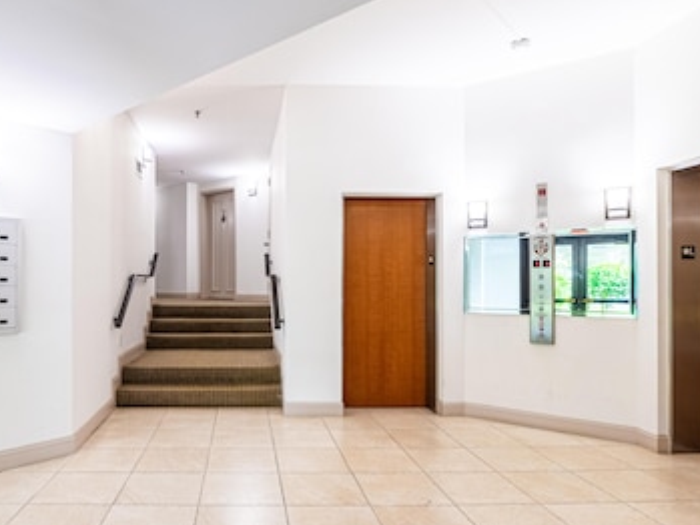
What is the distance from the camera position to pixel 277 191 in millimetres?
5625

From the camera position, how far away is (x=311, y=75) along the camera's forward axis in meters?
4.48

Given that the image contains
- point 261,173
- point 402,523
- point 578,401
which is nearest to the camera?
point 402,523

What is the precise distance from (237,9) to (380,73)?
111 inches

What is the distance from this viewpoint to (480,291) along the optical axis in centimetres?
509

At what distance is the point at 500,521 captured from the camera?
3.02 meters

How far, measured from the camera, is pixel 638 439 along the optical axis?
4.58 m

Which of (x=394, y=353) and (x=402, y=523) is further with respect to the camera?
(x=394, y=353)

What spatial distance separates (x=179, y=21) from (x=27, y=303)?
8.05 ft

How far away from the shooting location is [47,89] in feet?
8.27

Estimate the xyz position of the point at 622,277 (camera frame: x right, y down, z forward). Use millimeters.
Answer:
(2188, 110, 4662)

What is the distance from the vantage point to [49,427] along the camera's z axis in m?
3.24

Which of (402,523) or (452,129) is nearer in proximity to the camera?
(402,523)

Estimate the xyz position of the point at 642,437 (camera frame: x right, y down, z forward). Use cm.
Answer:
(225, 140, 455)

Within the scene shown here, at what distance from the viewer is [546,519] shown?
10.2 ft

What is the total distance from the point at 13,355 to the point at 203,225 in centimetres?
643

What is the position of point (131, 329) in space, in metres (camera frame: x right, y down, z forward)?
(-2.66, 0.82, 5.35)

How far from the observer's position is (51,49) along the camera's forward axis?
6.81 ft

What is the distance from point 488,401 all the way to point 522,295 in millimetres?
1077

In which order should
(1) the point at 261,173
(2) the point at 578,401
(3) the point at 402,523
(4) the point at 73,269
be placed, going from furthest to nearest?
(1) the point at 261,173 > (2) the point at 578,401 > (4) the point at 73,269 > (3) the point at 402,523

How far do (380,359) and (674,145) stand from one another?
303cm

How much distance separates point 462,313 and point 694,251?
70.9 inches

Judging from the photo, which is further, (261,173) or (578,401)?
(261,173)
